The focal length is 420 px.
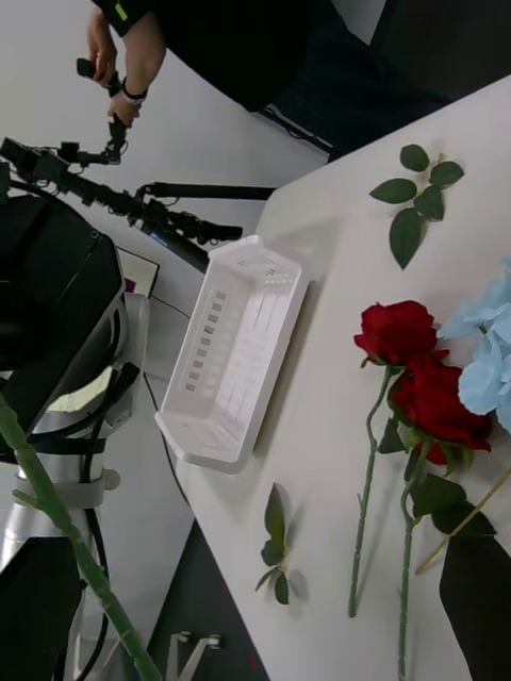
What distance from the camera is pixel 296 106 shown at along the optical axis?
105.3 centimetres

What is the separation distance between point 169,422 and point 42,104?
6.042 feet

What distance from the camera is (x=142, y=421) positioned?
2391 mm

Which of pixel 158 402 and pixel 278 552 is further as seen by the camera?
pixel 158 402

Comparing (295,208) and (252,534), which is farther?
(295,208)

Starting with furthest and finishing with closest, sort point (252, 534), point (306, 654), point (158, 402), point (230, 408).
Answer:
point (158, 402) → point (230, 408) → point (252, 534) → point (306, 654)

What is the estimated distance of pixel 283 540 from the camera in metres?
0.53

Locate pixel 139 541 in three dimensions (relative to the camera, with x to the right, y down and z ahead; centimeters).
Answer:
(-66.2, 119.7, 249.8)

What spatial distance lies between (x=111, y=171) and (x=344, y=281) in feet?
6.11

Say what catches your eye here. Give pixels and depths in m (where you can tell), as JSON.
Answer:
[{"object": "held stem", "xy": [83, 555]}, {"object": "white slotted plastic tray", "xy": [235, 351], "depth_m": 0.866}]

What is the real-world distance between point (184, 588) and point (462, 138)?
2689 mm

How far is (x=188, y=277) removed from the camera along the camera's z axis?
7.537ft

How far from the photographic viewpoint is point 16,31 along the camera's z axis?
181.2 centimetres

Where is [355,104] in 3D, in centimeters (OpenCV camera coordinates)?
(26.2, -59.5, 103.9)

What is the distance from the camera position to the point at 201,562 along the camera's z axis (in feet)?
7.77

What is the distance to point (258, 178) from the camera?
92.66 inches

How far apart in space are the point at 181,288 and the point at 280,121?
106.4 centimetres

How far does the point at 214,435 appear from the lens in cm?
78.0
